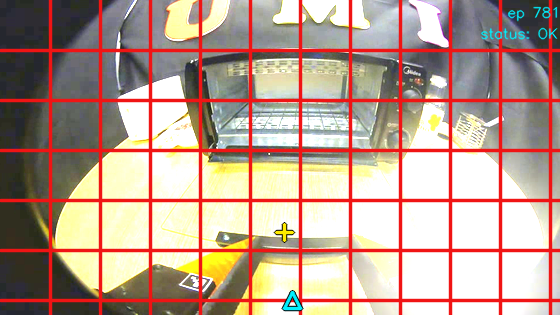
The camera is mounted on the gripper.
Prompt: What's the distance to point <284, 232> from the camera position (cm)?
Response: around 17.8 centimeters

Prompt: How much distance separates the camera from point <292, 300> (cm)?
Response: around 10.9 centimeters

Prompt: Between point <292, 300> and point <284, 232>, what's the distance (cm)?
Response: around 8.4 centimeters

